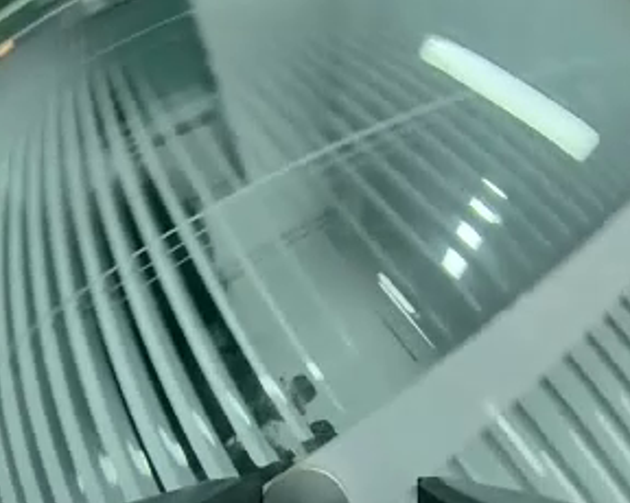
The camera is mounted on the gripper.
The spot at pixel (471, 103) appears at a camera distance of 26 cm.
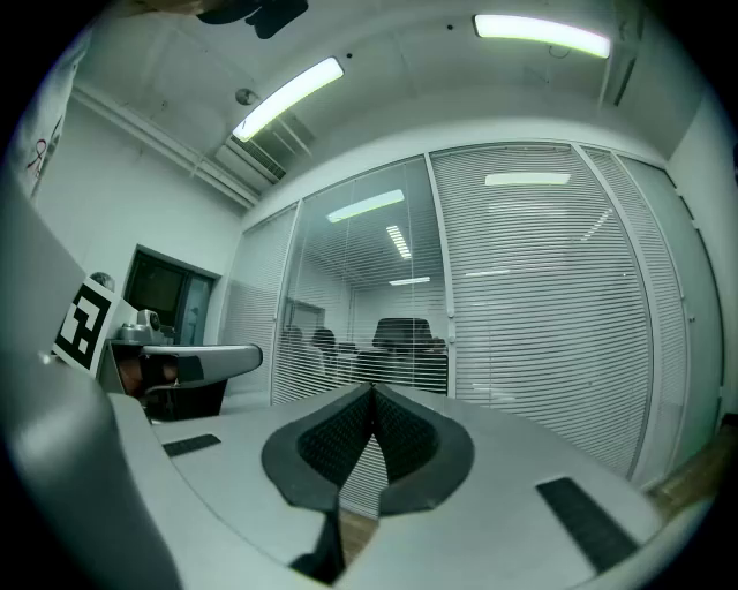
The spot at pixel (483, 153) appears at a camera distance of 86 cm.
